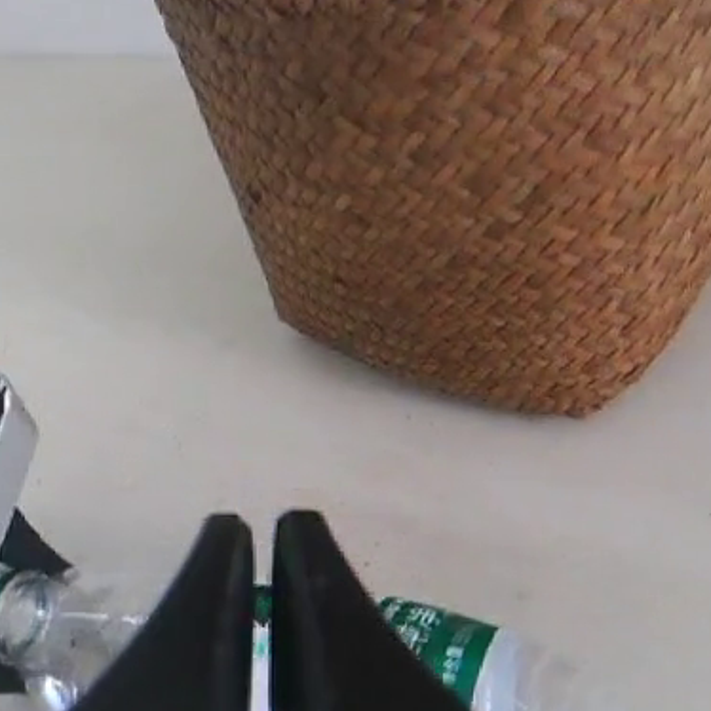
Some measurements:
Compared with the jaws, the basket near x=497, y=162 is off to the right.
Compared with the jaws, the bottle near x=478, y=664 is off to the right.
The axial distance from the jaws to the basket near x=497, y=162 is 17.3 cm.
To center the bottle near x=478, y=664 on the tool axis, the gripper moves 5.9 cm to the right and 10.1 cm down.
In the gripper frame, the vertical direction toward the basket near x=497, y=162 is up.
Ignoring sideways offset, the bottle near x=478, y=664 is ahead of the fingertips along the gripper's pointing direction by 10.4 cm.
